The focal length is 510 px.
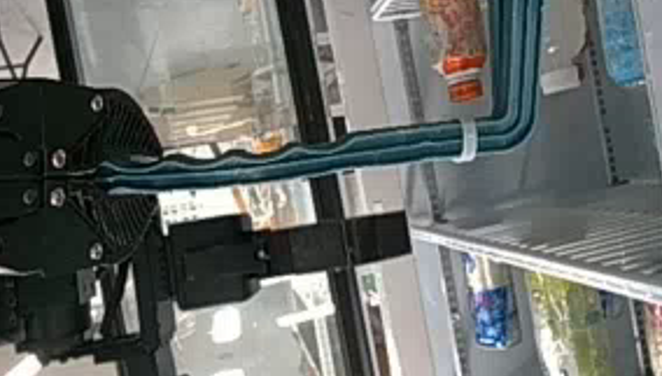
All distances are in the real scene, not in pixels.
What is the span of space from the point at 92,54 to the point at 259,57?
1.175 ft

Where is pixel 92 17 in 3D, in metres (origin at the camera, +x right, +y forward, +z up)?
(-0.507, 1.048, 0.362)

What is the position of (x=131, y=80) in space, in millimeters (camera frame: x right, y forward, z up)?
(-421, 1050, 227)

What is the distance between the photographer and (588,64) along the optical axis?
73.0cm

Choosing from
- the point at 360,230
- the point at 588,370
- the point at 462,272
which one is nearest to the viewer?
the point at 360,230

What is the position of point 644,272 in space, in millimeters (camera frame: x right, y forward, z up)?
(185, 303, -50)

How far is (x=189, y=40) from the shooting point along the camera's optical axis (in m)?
1.048

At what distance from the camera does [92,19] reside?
3.437 ft

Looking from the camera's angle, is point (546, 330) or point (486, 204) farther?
point (486, 204)

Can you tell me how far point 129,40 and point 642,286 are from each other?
1.038m

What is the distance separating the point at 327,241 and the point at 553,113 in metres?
0.549

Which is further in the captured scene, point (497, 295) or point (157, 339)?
point (497, 295)

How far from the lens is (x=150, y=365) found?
1.046ft

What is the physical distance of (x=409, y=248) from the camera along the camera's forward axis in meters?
0.299

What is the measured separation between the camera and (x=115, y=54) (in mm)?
1049

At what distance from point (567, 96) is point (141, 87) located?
2.660ft

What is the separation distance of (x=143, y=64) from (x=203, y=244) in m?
0.862

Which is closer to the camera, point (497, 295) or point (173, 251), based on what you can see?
point (173, 251)

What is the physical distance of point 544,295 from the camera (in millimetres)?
441

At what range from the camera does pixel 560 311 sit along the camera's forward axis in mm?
433

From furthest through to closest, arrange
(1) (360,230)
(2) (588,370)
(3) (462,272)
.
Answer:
(3) (462,272)
(2) (588,370)
(1) (360,230)

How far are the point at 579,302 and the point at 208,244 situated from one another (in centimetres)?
31.3

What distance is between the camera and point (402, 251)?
0.297m
